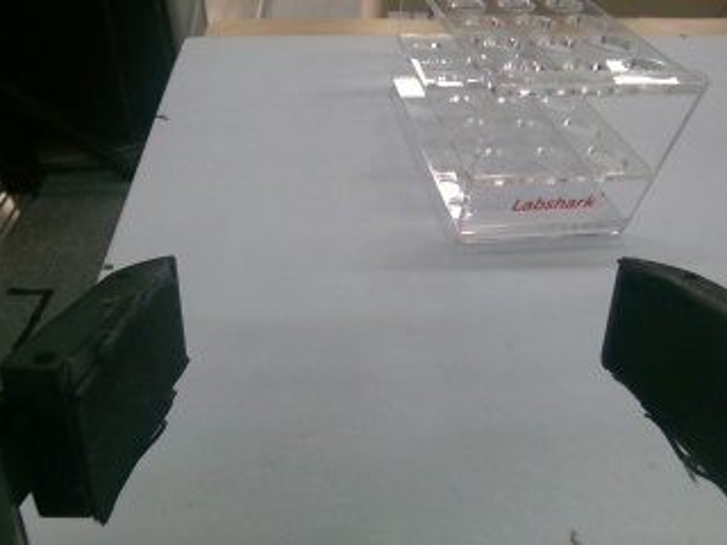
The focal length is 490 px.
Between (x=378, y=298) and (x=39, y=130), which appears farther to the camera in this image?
(x=39, y=130)

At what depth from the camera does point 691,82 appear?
0.180 m

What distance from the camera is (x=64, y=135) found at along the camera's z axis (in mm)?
1192

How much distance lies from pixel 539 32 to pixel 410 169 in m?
0.083

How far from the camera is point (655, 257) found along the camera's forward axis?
219 millimetres

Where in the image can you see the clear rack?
(546, 126)

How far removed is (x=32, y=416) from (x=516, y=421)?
0.137 m

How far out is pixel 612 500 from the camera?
0.144 meters

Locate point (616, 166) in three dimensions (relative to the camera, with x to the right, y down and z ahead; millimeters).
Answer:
(102, -43, 203)

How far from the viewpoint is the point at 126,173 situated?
1317mm

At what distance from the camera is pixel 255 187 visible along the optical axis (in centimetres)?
23.8

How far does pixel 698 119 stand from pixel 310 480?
32.3 cm

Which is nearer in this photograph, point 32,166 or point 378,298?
point 378,298

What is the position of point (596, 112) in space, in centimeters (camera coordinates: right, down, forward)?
(8.7, -6.0, 18.7)

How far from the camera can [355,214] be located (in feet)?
0.747

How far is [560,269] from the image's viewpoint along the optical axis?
0.692 ft

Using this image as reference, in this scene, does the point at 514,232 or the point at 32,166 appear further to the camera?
the point at 32,166

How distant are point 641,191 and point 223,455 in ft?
0.637
